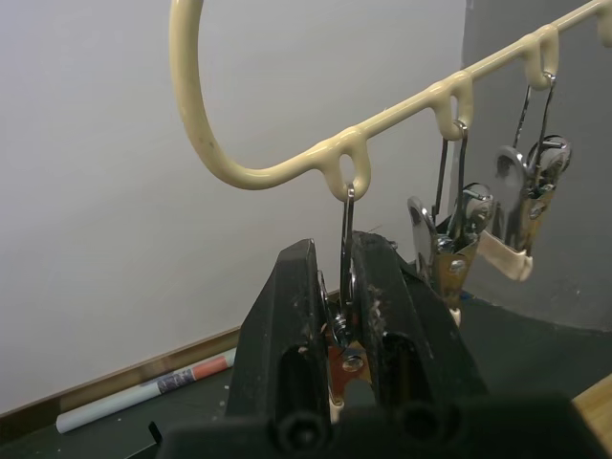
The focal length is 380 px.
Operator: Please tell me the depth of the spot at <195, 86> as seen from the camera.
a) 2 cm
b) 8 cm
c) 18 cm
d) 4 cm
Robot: b
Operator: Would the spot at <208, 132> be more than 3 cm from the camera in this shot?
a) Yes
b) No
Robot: a
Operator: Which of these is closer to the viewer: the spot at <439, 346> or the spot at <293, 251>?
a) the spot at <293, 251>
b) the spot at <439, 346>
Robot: b
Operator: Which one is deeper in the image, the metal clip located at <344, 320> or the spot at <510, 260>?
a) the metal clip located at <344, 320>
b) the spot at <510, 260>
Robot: b
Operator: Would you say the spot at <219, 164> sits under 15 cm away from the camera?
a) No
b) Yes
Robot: b
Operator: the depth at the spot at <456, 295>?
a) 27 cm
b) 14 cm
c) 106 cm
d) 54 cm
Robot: b
